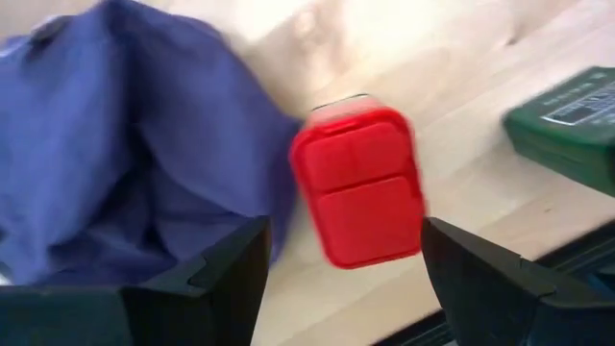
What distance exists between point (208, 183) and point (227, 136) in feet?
0.094

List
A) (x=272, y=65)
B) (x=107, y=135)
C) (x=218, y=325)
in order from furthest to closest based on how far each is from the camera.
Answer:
(x=272, y=65) > (x=107, y=135) > (x=218, y=325)

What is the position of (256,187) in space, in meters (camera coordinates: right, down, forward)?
(-0.028, 0.006, 0.162)

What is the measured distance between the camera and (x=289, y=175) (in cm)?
18.2

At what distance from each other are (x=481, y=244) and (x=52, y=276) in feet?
0.662

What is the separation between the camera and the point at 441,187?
0.214 metres

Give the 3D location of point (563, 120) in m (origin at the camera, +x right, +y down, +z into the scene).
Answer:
(0.125, -0.027, 0.152)

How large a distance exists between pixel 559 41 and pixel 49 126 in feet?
0.908

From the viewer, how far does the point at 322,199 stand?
0.451 feet

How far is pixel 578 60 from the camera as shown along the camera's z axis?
0.183 m

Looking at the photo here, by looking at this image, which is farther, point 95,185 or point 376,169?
point 95,185

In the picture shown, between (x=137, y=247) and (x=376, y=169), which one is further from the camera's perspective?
(x=137, y=247)

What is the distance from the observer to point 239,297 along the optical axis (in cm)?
7.6

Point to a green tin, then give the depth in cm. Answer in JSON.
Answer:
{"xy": [567, 126], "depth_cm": 14.7}

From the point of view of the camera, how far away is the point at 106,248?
17.1 cm

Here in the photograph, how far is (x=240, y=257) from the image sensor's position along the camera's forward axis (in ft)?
0.246

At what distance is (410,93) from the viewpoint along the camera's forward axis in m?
0.194

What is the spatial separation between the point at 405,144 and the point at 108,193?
15.1 centimetres
